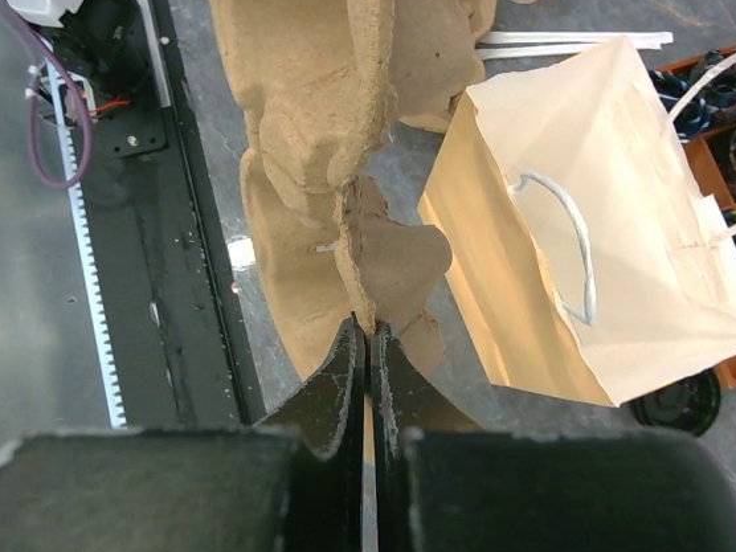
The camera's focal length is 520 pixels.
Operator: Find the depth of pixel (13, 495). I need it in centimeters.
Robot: About 3.2 cm.
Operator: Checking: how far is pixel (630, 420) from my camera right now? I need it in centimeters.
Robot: About 55.0 cm.
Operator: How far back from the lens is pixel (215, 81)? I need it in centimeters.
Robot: About 60.2 cm.
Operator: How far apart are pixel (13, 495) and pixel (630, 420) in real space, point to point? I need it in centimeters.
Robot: About 61.6 cm.
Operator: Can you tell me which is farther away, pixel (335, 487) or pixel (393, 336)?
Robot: Pixel (393, 336).
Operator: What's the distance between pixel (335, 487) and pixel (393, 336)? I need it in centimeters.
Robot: About 8.0 cm.
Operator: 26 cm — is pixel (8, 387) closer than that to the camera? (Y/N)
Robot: N.
